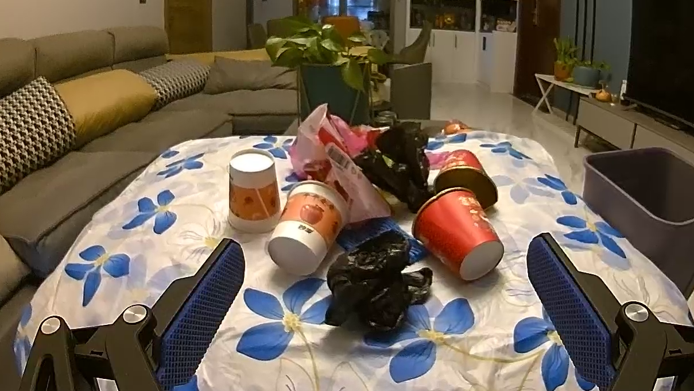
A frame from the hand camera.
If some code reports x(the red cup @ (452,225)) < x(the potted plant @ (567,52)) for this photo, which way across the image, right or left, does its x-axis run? right
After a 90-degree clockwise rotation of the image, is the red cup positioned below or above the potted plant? above
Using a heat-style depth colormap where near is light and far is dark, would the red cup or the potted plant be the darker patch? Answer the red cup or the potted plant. the potted plant
